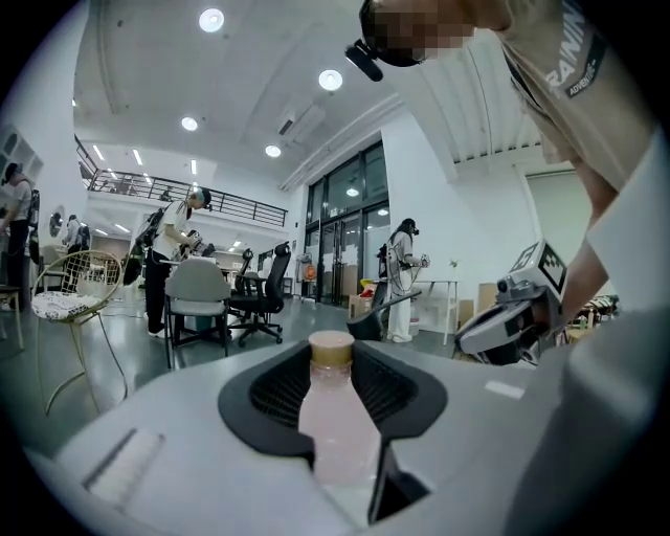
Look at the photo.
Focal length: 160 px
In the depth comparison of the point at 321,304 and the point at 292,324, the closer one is the point at 292,324.
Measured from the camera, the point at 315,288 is 5.12 meters away.
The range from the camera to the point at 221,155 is 4.48 meters.
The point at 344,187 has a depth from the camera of 4.76 meters.
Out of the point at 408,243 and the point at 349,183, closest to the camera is the point at 408,243.
